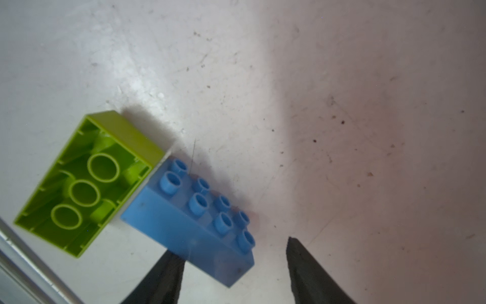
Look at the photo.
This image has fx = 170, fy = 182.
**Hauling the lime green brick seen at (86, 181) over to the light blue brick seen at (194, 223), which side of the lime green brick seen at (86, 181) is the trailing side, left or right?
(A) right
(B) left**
B

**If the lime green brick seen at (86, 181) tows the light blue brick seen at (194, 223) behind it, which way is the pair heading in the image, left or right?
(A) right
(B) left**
B

